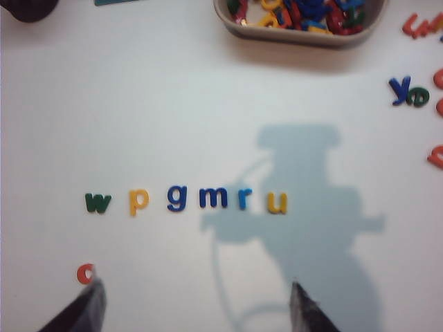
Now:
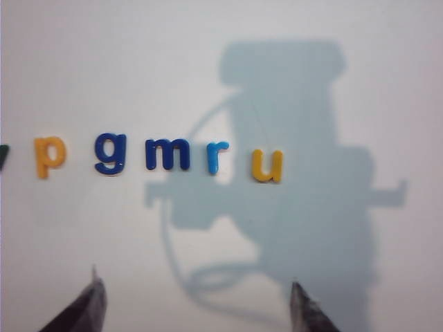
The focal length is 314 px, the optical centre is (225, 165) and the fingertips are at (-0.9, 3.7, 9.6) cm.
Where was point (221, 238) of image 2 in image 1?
[250, 253]
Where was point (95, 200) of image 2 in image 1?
[166, 230]
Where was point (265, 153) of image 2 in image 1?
[275, 195]
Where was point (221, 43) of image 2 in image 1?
[255, 126]
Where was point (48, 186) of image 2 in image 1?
[135, 221]
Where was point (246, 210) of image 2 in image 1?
[265, 232]
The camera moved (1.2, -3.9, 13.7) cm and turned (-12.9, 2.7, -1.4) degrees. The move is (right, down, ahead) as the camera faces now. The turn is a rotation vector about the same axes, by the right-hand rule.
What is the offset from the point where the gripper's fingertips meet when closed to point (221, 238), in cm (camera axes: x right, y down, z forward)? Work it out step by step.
Match in image 1: (250, 253)
Lens distortion: small
Corrected for the turn = (250, 253) rotated by (12.9, -2.7, 1.4) degrees = (233, 180)
Shift in y = 180 − 238 = -58 px
Pixels from centre = 180 − 165 = 15 px
Depth = (focal length × move down − pixels from centre × move ahead) ÷ shift = (314 × (-3.9) − 15 × 13.7) ÷ (-58) = (-1224.6 − 205.5) ÷ (-58) = -1430.1 ÷ (-58) = 24.7 cm
Right of the camera = (x − centre x) × depth ÷ focal length = (221 − 225) × 24.7 ÷ 314 = -0.3 cm
Down from the camera = (y − centre y) × depth ÷ focal length = (238 − 165) × 24.7 ÷ 314 = 5.7 cm
From the fingertips = (right, down, depth) − fingertips = (-0.3, 5.7, 24.7) − (-0.9, 3.7, 9.6) = (0.6, 2.0, 15.1) cm
Between the fingers? no
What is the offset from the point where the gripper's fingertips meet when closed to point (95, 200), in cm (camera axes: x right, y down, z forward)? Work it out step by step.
Match in image 1: (166, 230)
Lens distortion: small
Corrected for the turn = (166, 230) rotated by (12.9, -2.7, 1.4) degrees = (151, 157)
Shift in x = 151 − 95 = 56 px
Pixels from centre = 151 − 225 = -74 px
Depth = (focal length × move right − pixels from centre × move ahead) ÷ shift = (314 × 1.2 − (-74) × 13.7) ÷ 56 = (376.8 − (-1013.8)) ÷ 56 = 1390.6 ÷ 56 = 24.8 cm
Right of the camera = (x − centre x) × depth ÷ focal length = (95 − 225) × 24.8 ÷ 314 = -10.3 cm
Down from the camera = (y − centre y) × depth ÷ focal length = (200 − 165) × 24.8 ÷ 314 = 2.8 cm
From the fingertips = (right, down, depth) − fingertips = (-10.3, 2.8, 24.8) − (-0.9, 3.7, 9.6) = (-9.4, -0.9, 15.2) cm
Between the fingers? no
